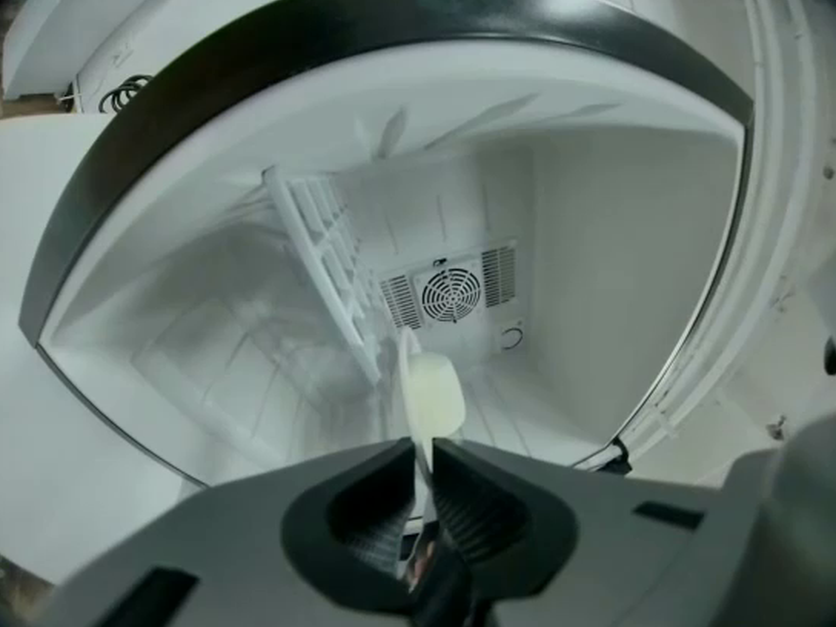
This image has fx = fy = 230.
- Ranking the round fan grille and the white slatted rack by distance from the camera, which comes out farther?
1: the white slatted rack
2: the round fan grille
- 2
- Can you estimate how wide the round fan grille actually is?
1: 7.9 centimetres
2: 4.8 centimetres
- 1
